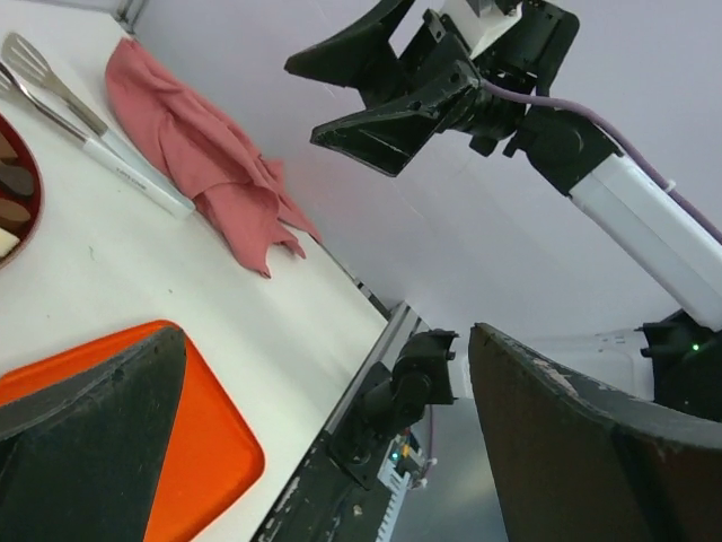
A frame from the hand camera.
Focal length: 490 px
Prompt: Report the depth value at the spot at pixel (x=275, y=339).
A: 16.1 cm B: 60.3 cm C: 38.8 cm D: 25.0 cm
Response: B

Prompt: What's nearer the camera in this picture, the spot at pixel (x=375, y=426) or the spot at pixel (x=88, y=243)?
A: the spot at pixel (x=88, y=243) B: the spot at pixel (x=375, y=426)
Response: A

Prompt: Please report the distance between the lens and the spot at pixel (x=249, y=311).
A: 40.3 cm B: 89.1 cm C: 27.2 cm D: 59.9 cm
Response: D

